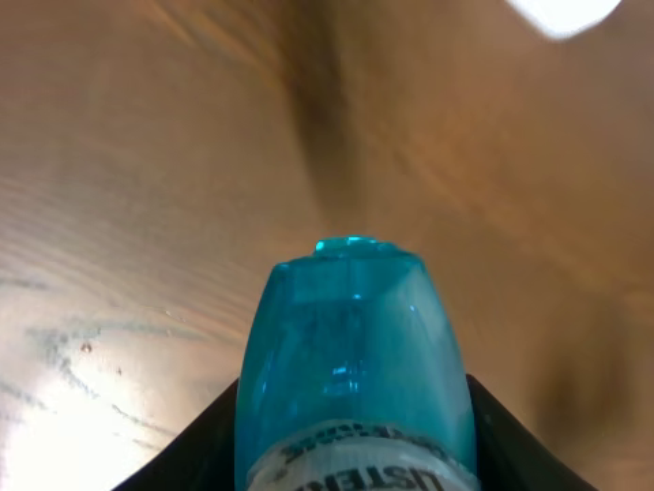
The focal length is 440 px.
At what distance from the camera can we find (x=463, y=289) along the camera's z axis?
41.1 centimetres

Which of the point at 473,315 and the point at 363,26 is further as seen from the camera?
the point at 473,315

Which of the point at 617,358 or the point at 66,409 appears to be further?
the point at 617,358

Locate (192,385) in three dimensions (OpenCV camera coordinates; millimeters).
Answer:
(-100, 104, 333)

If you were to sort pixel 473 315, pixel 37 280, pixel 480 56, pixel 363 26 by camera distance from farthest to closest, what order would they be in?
pixel 473 315
pixel 480 56
pixel 363 26
pixel 37 280

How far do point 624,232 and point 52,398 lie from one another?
562mm

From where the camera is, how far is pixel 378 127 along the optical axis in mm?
358

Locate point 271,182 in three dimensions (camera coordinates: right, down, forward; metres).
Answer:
(-0.041, -0.047, 0.333)

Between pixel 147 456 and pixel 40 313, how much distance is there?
129 mm

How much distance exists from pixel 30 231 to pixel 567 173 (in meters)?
0.46

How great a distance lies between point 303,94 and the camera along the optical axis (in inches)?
13.11

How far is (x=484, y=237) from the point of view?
16.21 inches

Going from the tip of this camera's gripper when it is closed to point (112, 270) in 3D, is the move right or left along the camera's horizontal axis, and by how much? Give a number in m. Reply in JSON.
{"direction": "left", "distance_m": 0.147}

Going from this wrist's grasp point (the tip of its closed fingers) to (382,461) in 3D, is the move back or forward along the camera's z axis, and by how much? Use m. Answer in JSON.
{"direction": "back", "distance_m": 0.040}

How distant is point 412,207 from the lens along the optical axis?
379mm

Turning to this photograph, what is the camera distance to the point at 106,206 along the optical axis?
0.972 ft

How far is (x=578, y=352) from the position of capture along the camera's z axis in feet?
1.57

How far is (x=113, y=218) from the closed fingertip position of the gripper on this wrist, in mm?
254

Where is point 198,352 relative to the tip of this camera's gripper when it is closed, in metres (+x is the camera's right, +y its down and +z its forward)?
(-0.097, 0.045, 0.235)

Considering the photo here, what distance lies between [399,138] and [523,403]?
12.20 inches

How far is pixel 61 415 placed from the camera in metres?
0.30

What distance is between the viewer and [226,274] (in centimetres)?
33.0

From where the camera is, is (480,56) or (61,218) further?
(480,56)

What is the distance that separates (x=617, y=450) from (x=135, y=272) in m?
0.59

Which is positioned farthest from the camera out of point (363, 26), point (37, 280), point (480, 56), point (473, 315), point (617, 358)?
point (617, 358)

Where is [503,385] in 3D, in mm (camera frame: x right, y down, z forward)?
(181, 143, 445)
